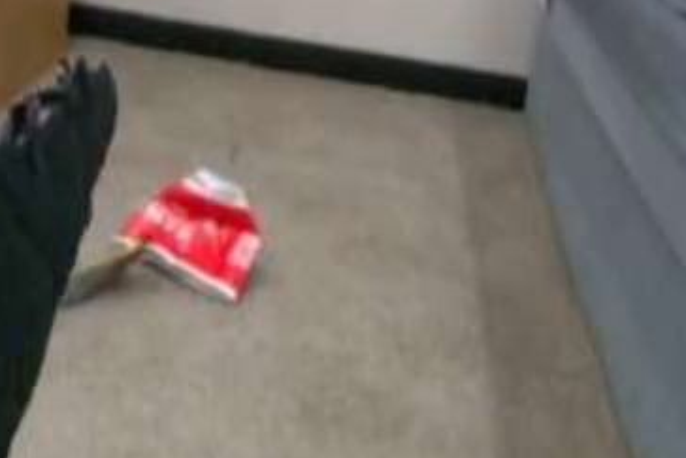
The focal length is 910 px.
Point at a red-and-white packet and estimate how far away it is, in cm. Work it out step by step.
Pixel: (195, 238)
Edges: (148, 202), (258, 257)
Span in the image = √((258 - 148)² + (257 - 202)²) = 123 px
Physical span ≈ 14.5 cm
Depth = focal length × physical span / span in the image = 910 × 14.5 / 123 = 107.3 cm
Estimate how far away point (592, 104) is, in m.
0.979
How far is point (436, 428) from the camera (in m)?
0.841
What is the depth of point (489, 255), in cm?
116.7
